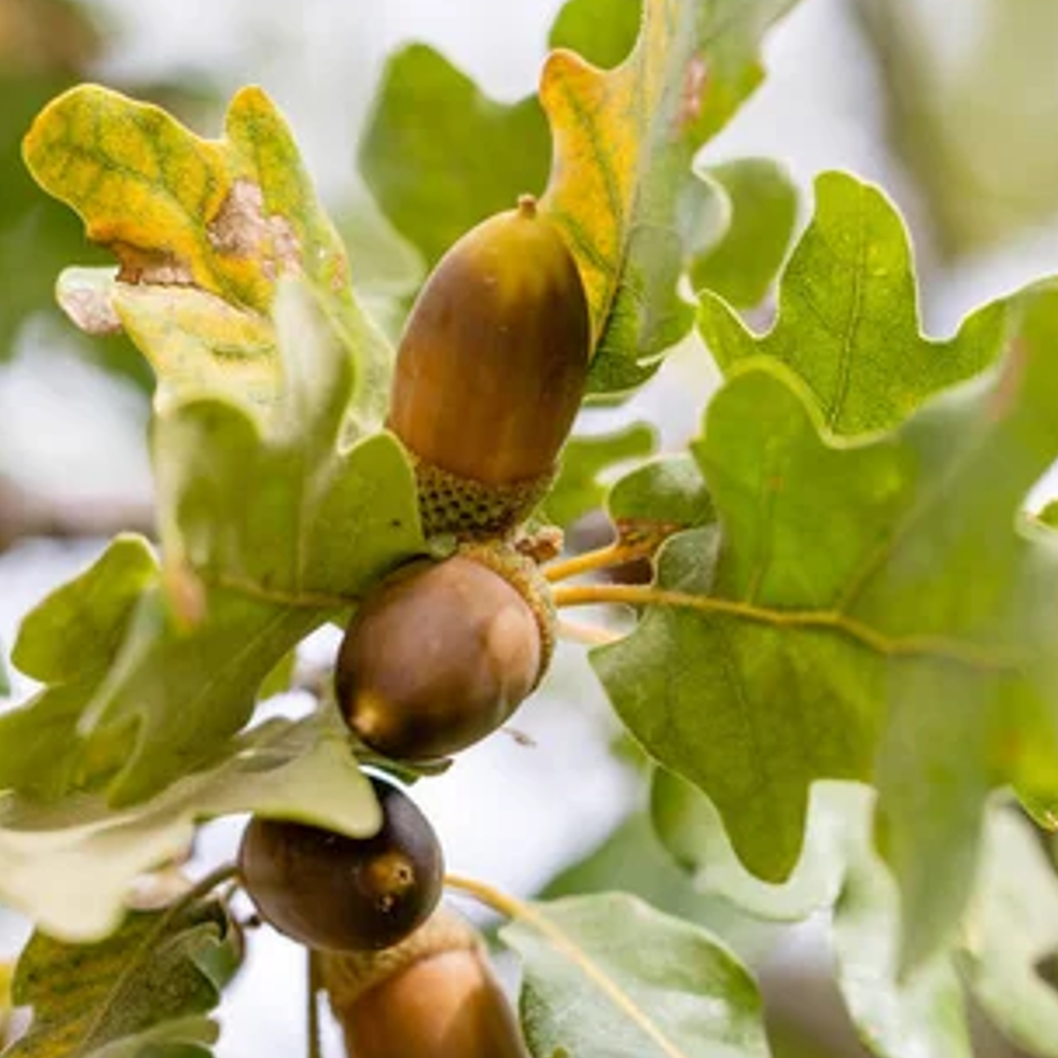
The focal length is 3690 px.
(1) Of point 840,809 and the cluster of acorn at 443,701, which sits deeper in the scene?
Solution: point 840,809
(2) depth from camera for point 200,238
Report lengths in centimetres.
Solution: 33.3 centimetres
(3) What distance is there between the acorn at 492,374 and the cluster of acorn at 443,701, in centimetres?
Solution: 3.2 centimetres
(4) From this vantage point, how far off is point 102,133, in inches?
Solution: 13.2 inches
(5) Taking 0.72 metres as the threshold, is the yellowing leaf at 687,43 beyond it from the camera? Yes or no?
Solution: no
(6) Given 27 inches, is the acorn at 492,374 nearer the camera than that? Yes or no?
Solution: yes
